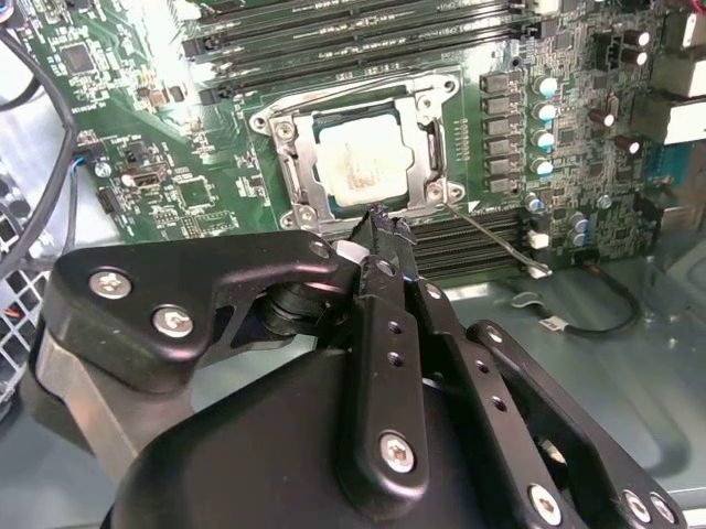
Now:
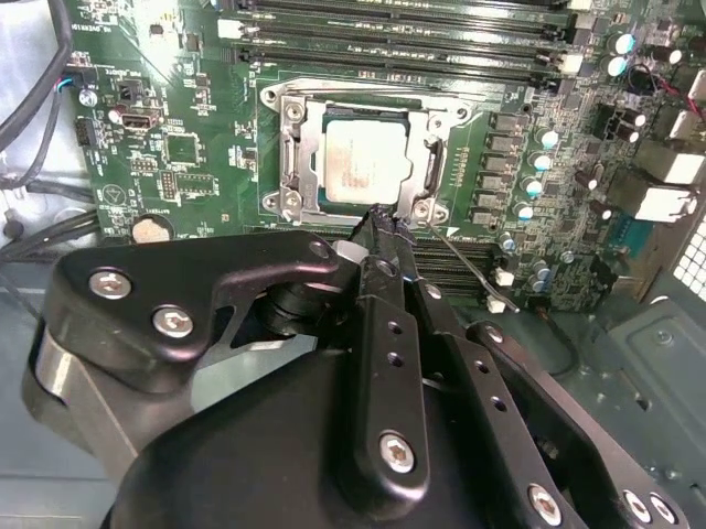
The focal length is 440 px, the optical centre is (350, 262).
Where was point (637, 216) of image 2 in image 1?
[666, 141]
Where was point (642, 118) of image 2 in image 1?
[645, 36]
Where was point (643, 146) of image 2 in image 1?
[657, 64]
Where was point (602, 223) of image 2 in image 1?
[633, 157]
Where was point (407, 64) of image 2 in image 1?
[381, 54]
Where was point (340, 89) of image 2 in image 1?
[322, 98]
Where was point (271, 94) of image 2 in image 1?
[260, 120]
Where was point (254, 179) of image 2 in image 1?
[266, 203]
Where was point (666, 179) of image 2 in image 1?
[690, 93]
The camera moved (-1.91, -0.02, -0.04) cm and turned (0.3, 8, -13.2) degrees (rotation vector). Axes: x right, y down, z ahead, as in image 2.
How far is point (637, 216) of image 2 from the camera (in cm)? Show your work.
Match in image 1: (666, 141)
Lens distortion: small
Without the rotation = (666, 141) rotated by (-0.3, -8, 13.2) degrees = (598, 216)
Parallax in x = 598 − 637 = -39 px
Pixels from centre = 598 − 350 = 248 px
Depth = (focal length × move right − pixels from centre × move ahead) ÷ parallax = (440 × (-1.91) − 248 × (-0.04)) ÷ (-39) = (-840.4 − (-9.92)) ÷ (-39) = -830.48 ÷ (-39) = 21.3 cm
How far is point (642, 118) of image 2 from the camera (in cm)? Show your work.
Match in image 1: (645, 36)
Lens distortion: small
Without the rotation = (645, 36) rotated by (-0.3, -8, 13.2) degrees = (601, 118)
Parallax in x = 601 − 642 = -41 px
Pixels from centre = 601 − 350 = 251 px
Depth = (focal length × move right − pixels from centre × move ahead) ÷ parallax = (440 × (-1.91) − 251 × (-0.04)) ÷ (-41) = (-840.4 − (-10.04)) ÷ (-41) = -830.36 ÷ (-41) = 20.3 cm
